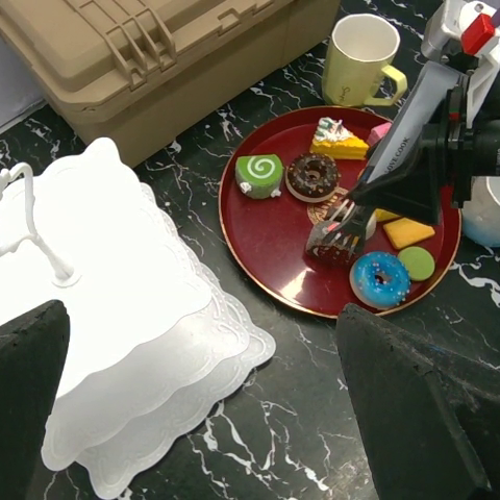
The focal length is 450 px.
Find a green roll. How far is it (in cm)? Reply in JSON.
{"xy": [259, 174], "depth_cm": 57.5}
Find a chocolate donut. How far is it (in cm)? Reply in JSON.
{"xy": [313, 175], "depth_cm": 58.2}
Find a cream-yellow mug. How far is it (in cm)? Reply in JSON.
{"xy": [358, 57], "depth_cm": 59.3}
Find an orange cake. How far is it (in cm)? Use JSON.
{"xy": [408, 231], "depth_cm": 56.4}
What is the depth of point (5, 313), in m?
0.28
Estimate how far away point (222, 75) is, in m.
0.58
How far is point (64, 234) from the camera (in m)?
0.30
